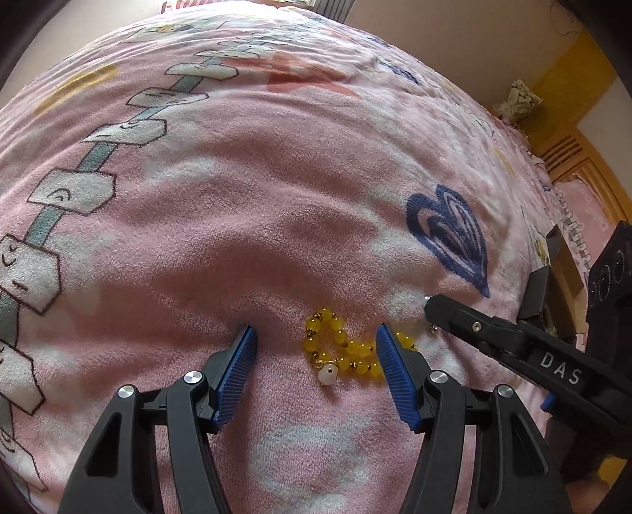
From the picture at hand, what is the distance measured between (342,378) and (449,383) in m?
0.061

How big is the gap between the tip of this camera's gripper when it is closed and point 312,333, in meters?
0.010

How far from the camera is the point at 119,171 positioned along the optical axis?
4.13 inches

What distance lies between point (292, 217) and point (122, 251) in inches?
3.77

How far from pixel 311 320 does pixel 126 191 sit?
129 mm

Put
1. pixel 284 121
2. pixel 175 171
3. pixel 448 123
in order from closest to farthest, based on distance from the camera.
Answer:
pixel 175 171 → pixel 284 121 → pixel 448 123

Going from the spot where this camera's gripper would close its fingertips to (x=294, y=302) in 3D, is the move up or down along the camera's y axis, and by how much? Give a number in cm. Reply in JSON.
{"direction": "up", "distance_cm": 2.0}

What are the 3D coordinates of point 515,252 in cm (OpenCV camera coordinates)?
(26.9, -2.7, 24.2)

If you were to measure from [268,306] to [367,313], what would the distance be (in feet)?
0.189

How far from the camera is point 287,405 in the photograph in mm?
103

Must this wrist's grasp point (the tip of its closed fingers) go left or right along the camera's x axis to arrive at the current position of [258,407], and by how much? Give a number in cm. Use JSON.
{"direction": "left", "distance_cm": 2.5}

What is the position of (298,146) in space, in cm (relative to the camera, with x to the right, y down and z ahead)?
(-1.1, -9.1, 16.0)

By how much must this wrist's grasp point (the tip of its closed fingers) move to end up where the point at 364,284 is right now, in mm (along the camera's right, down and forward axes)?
(30, -28, 12)

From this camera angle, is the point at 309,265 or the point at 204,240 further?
the point at 309,265

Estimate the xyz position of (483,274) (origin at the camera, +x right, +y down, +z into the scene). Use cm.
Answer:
(16.8, 0.2, 20.0)

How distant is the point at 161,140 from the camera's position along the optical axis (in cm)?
12.4

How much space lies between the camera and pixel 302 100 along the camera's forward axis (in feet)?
0.620

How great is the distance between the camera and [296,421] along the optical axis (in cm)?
10.0

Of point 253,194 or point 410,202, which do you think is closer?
point 253,194

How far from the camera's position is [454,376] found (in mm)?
141

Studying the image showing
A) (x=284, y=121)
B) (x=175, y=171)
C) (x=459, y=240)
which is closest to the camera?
(x=175, y=171)

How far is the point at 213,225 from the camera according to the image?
4.63 inches

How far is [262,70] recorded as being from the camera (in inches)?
7.86

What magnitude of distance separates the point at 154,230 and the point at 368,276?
124 millimetres

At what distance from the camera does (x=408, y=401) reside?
72mm

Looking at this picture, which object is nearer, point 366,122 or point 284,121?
point 284,121
